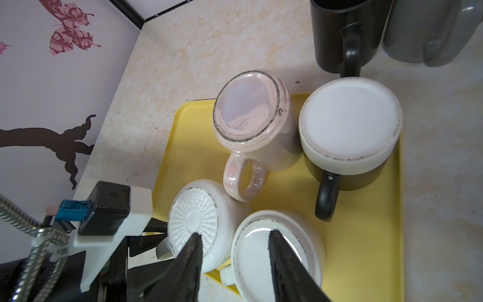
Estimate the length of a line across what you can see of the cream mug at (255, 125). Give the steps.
True size ≈ 13.2 cm
Endpoints: (246, 71), (265, 177)
Size in the image = sqrt((265 - 246)^2 + (177 - 71)^2) = 108 px
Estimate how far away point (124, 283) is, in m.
0.162
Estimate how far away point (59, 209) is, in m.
0.125
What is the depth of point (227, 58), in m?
0.376
